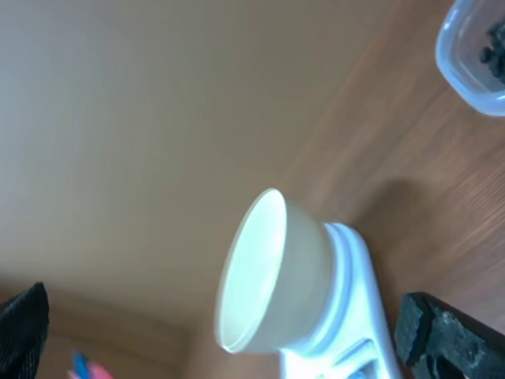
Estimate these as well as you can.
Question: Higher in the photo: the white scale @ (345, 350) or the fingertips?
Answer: the fingertips

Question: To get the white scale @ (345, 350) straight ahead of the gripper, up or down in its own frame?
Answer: down

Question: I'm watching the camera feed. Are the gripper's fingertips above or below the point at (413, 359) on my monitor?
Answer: above

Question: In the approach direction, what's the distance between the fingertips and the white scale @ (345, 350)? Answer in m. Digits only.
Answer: 0.151

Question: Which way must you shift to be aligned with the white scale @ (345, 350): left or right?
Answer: right

